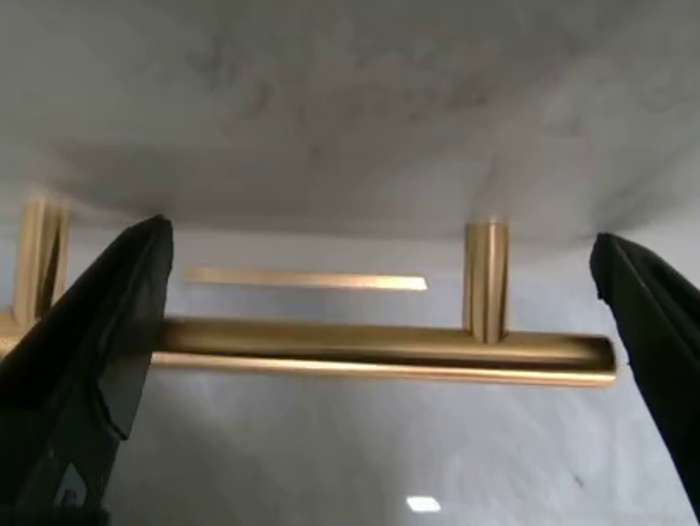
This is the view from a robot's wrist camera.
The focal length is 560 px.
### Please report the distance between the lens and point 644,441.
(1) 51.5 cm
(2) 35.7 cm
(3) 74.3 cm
(1)

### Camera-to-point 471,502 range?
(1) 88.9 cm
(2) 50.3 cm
(2)

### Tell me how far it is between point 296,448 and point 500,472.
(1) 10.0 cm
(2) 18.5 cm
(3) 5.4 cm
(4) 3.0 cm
(2)

